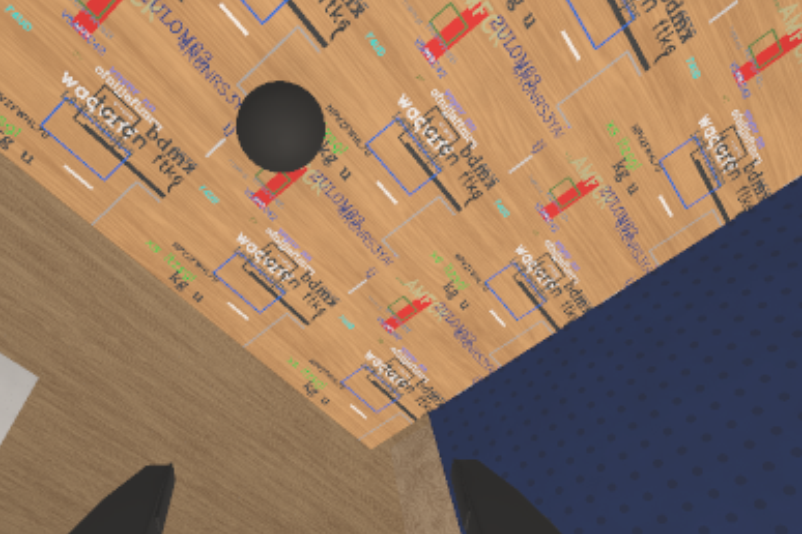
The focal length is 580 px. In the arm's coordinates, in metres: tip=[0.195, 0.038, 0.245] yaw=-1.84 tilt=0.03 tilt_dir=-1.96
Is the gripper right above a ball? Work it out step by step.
Ball: at (280, 127)
Where the gripper would land: (301, 116)
Offset right in the picture ≈ -0.014 m
Offset up in the picture ≈ -0.006 m
Picture right, in the arm's axes = (cos(yaw), sin(yaw)) = (cos(-1.84), sin(-1.84)) = (-0.266, -0.964)
Picture up, in the arm's axes = (-sin(yaw), cos(yaw)) = (0.964, -0.266)
Move = offset right × picture right + offset up × picture up = -0.014 × (-0.266, -0.964) + (-0.006) × (0.964, -0.266) = (-0.002, 0.015) m
Target = tip + move = (0.195, 0.038) + (-0.002, 0.015) = (0.193, 0.053) m
Distance to move = √((-0.002)² + 0.015²) = 0.015 m
Lined up (within 0.02 m)? 0.015 < 0.02, so yes
